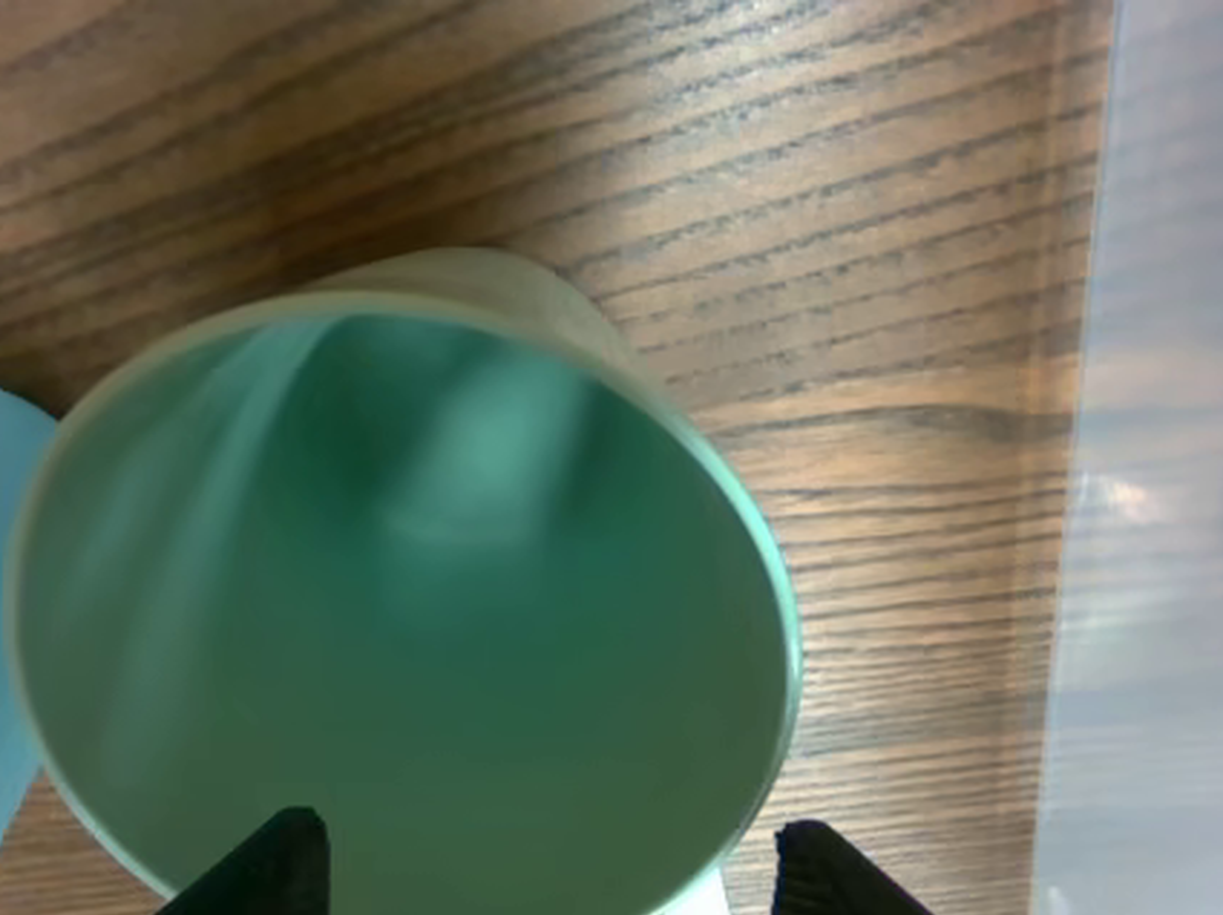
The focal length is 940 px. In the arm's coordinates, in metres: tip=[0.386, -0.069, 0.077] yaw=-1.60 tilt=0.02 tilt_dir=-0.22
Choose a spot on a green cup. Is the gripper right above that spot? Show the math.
Green cup: at (398, 594)
Spot straight below the gripper: (553, 558)
Gap right in the picture ≈ -0.025 m
Gap up in the picture ≈ -0.005 m
Picture right, in the arm's axes = (cos(yaw), sin(yaw)) = (cos(-1.60), sin(-1.60)) = (-0.029, -1.000)
Picture up, in the arm's axes = (-sin(yaw), cos(yaw)) = (1.000, -0.029)
Move = gap right · picture right + gap up · picture up = -0.025 · (-0.029, -1.000) + (-0.005) · (1.000, -0.029) = (-0.004, 0.025) m
Goal = tip + move = (0.386, -0.069) + (-0.004, 0.025) = (0.382, -0.044) m
Length of the move = √((-0.004)² + 0.025²) = 0.025 m
Lined up (within 0.02 m)? 0.025 ≥ 0.02, so no
